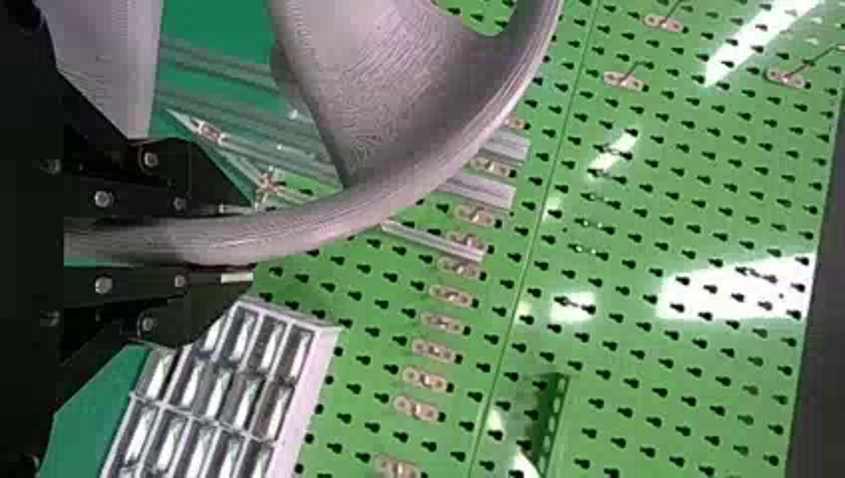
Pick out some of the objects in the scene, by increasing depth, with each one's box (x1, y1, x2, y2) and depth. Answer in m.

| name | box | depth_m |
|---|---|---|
| metal bar | [438, 173, 516, 211] | 0.357 |
| small metal bracket | [393, 396, 440, 422] | 0.725 |
| small metal bracket | [403, 366, 448, 392] | 0.733 |
| small metal bracket | [411, 339, 458, 364] | 0.740 |
| small metal bracket | [421, 313, 466, 335] | 0.750 |
| green perforated pegboard | [163, 0, 845, 478] | 0.756 |
| small metal bracket | [428, 285, 474, 309] | 0.759 |
| metal bar | [381, 221, 484, 263] | 0.761 |
| small metal bracket | [436, 257, 482, 281] | 0.767 |
| small metal bracket | [446, 231, 488, 253] | 0.777 |
| small metal bracket | [454, 205, 496, 227] | 0.786 |
| small metal bracket | [468, 155, 516, 179] | 0.803 |
| small metal bracket | [765, 68, 807, 90] | 0.831 |
| small metal bracket | [604, 72, 646, 92] | 0.834 |
| small metal bracket | [644, 14, 686, 34] | 0.856 |

